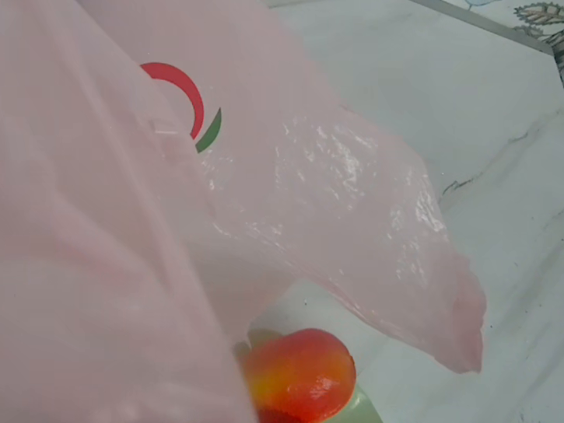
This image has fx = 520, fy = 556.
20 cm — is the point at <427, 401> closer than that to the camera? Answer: Nope
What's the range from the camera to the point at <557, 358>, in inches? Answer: 23.5 in
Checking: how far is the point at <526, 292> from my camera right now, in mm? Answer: 599 mm
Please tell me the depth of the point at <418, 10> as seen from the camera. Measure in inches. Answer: 24.7 in
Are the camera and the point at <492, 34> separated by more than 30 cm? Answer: Yep
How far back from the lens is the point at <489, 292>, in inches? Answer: 22.1 in
